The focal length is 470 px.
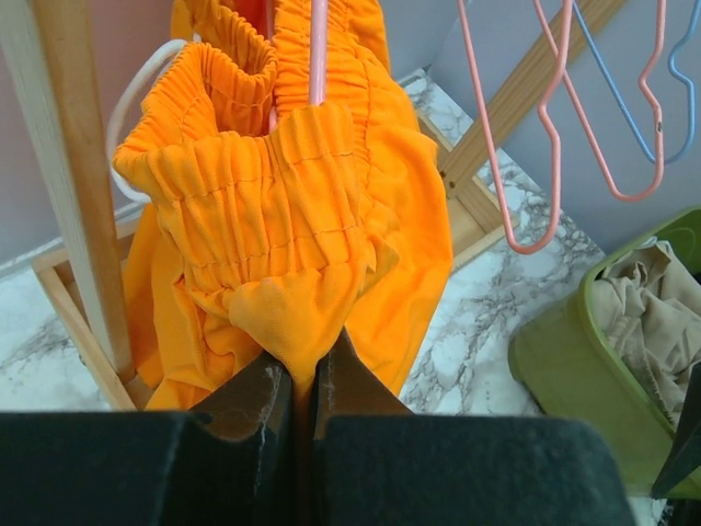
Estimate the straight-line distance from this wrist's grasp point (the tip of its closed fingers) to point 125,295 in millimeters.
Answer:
196

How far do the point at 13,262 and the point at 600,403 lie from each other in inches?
25.39

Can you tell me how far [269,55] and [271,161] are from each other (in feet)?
0.160

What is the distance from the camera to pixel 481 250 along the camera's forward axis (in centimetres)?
64.8

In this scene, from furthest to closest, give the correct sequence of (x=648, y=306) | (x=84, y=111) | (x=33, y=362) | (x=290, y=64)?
(x=648, y=306) → (x=33, y=362) → (x=84, y=111) → (x=290, y=64)

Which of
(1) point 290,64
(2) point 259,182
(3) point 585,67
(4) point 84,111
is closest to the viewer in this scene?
(2) point 259,182

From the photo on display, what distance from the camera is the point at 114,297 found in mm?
290

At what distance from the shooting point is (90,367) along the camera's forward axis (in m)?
0.413

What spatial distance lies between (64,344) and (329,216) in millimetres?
460

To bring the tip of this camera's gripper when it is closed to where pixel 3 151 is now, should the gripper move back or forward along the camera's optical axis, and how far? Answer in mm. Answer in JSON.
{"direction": "forward", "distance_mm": 224}

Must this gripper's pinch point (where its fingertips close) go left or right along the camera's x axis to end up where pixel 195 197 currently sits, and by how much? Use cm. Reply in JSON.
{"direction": "left", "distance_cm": 2.4}

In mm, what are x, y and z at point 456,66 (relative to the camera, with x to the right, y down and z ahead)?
(194, -362, 880)

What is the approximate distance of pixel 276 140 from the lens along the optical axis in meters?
0.107

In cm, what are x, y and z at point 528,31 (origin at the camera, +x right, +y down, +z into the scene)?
(28.4, -37.0, 76.5)

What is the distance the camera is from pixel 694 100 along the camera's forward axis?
2.171 ft

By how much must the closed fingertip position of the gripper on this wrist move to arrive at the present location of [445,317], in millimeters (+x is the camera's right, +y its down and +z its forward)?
(138, 52, 491)

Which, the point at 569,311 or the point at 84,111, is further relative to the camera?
the point at 569,311

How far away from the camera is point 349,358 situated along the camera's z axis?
105 mm

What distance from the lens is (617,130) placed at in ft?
2.457

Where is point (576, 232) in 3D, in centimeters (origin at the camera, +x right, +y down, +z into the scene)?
(38.6, -5.1, 81.8)

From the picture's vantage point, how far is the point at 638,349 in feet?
1.837

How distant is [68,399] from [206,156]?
1.444 feet

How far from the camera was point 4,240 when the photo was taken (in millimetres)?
455

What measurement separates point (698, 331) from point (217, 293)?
64.2cm

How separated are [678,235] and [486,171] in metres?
0.293

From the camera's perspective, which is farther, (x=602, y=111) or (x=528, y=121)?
(x=528, y=121)

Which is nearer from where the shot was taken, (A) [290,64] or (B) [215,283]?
(B) [215,283]
